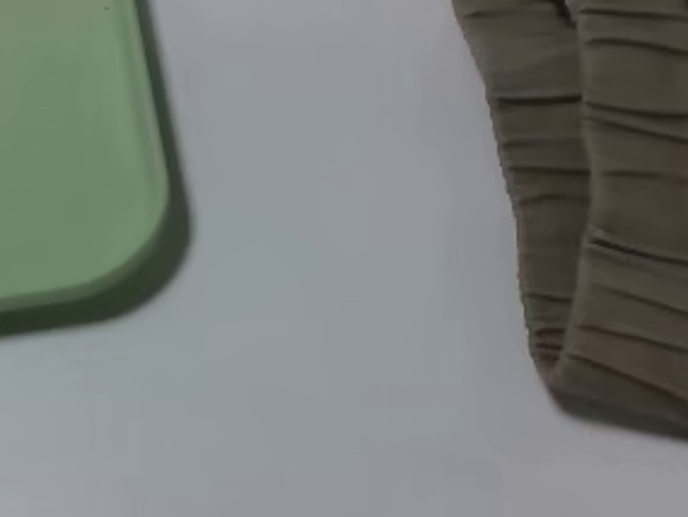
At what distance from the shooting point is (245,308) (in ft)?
1.353

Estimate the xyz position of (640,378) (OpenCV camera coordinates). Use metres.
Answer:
(0.075, 0.031, 0.387)

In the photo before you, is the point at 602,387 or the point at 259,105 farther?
the point at 259,105

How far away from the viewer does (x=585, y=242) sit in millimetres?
402

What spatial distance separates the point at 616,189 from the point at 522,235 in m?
0.028

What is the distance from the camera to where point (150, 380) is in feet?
1.306

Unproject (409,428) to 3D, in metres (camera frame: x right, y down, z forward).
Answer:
(0.017, 0.046, 0.396)

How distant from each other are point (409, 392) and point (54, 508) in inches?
3.95

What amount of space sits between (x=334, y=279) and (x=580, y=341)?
0.073 meters

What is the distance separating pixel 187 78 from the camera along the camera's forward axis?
0.454 metres

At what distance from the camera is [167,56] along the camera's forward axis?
458 mm

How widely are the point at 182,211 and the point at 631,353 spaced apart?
133mm

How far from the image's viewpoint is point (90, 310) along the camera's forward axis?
40.8 cm

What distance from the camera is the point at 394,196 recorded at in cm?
43.7

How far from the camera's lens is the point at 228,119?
44.8 centimetres

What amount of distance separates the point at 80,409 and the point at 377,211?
0.349ft

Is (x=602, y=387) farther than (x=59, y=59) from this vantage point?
No

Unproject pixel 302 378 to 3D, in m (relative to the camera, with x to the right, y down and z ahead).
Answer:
(-0.012, 0.033, 0.401)

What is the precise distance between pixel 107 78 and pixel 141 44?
0.60 inches

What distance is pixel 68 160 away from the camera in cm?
42.9

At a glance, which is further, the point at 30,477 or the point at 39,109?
the point at 39,109
